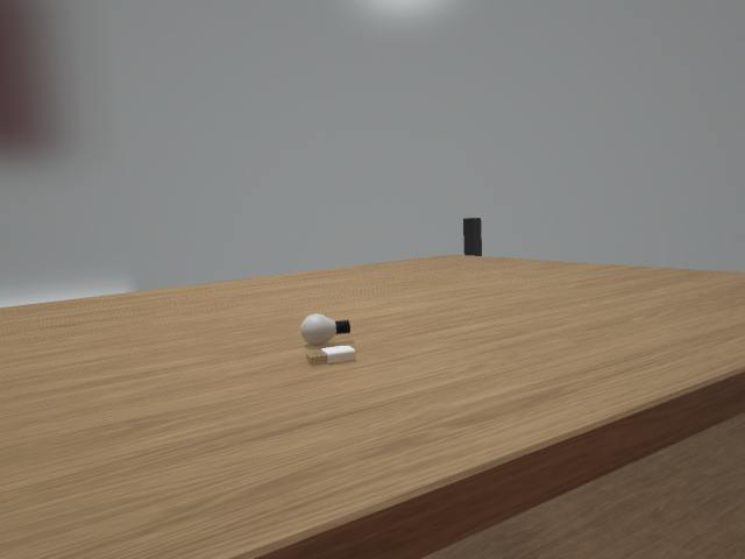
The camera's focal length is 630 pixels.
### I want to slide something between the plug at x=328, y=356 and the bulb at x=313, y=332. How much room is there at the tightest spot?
3.5 centimetres

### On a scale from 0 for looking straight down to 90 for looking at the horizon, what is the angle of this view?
83 degrees

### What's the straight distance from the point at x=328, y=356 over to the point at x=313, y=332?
5.5 centimetres

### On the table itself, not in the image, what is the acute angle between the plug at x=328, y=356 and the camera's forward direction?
71 degrees

